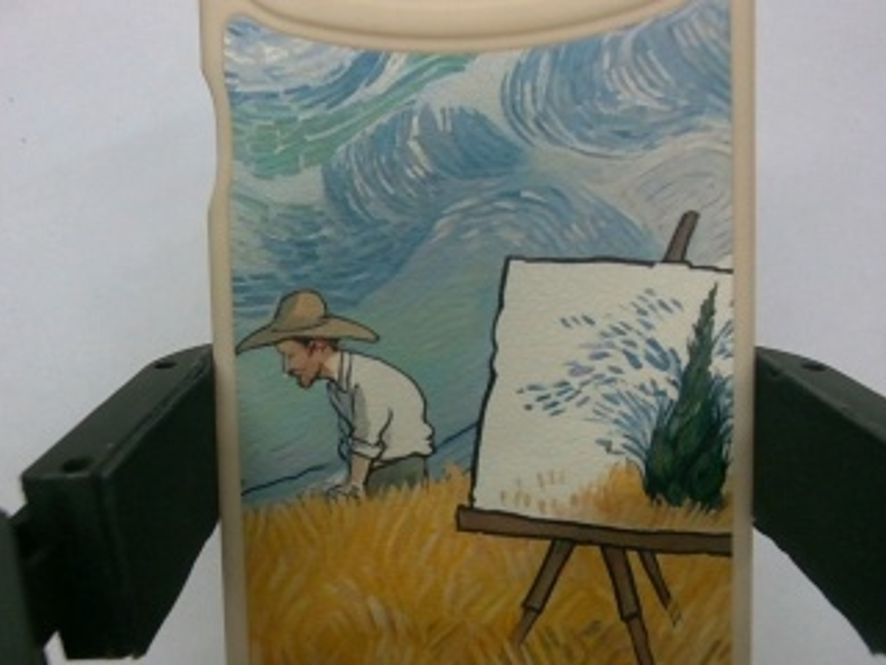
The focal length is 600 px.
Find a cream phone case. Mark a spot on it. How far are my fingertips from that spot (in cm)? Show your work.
Where the fingertips would meet: at (480, 372), depth ≈ 11.4 cm
Cream phone case: at (480, 217), depth ≈ 7.8 cm
Forward = object depth - fingertip depth = 7.8 - 11.4 = -3.6 cm
Right of the fingertips ≈ -0.3 cm
Down from the fingertips ≈ -2.2 cm
Total distance = √(forward² + right² + down²) = √((-3.6)² + (-0.3)² + (-2.2)²) = 4.2 cm
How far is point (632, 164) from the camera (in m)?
0.077
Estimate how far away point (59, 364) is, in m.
0.181
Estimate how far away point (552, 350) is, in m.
0.078
